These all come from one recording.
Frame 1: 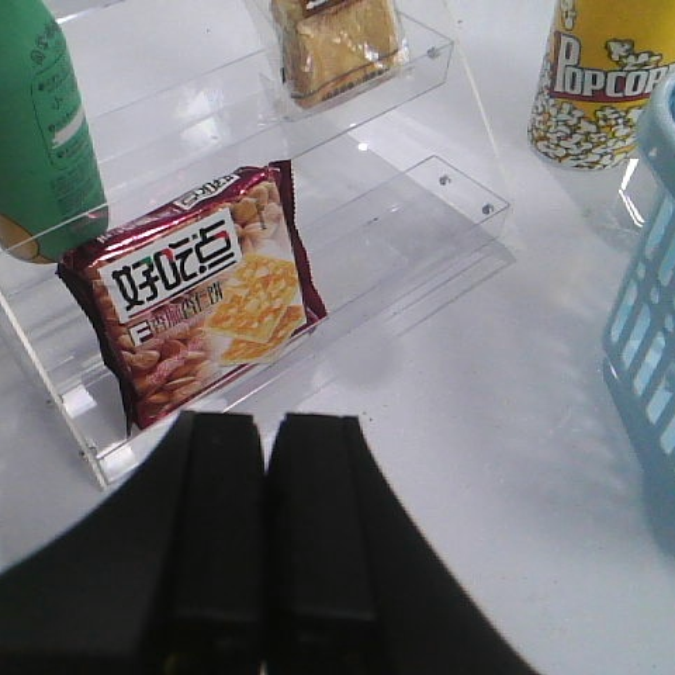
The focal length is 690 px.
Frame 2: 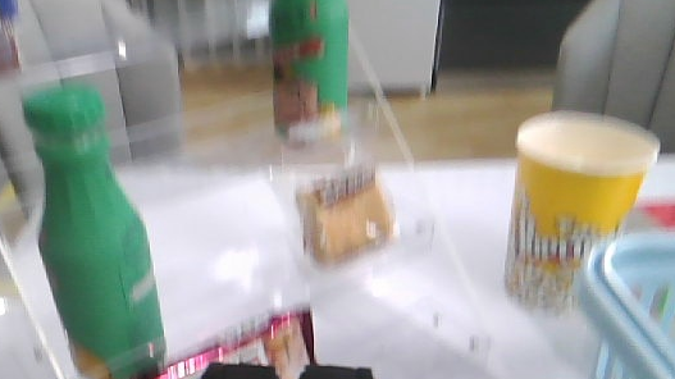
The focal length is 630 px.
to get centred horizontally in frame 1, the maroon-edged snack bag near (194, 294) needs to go right.
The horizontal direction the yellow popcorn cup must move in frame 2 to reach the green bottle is left.
